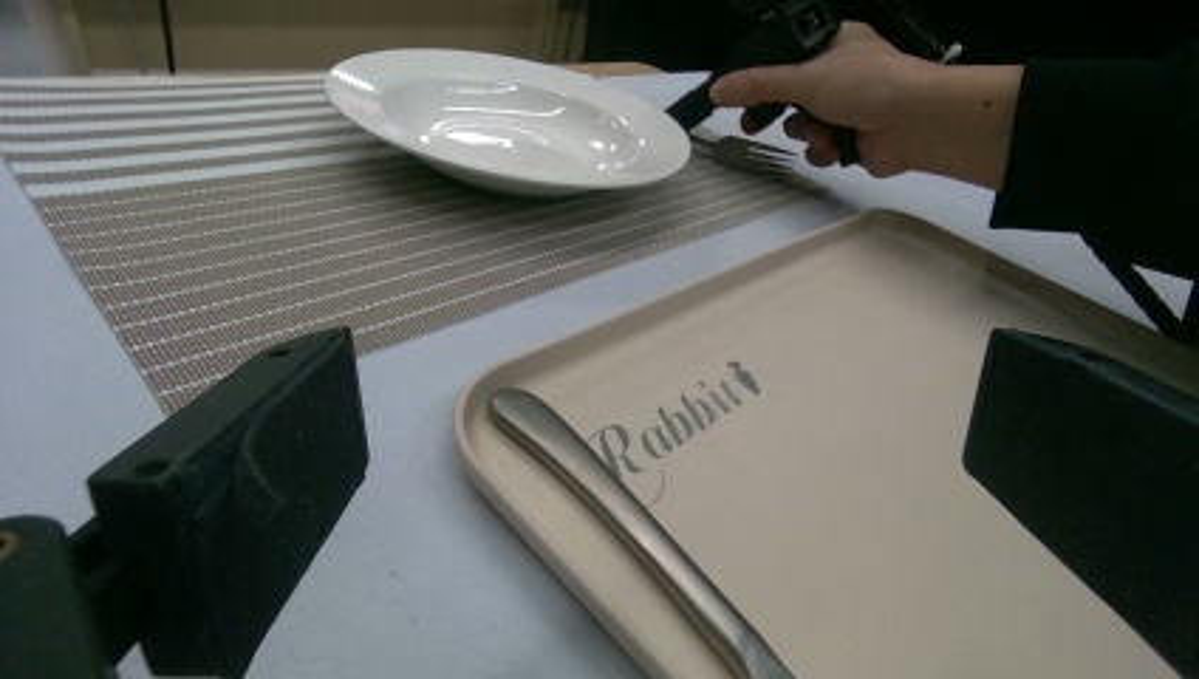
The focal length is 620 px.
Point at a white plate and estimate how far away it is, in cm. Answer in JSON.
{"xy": [530, 131], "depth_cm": 41.7}
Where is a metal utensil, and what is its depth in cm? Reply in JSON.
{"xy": [527, 417], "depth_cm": 20.1}
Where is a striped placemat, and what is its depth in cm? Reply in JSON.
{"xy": [253, 227], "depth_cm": 26.9}
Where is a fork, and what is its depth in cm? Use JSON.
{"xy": [742, 154], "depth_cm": 48.7}
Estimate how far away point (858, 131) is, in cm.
40.4
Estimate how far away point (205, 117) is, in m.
0.348
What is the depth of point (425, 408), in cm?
20.6
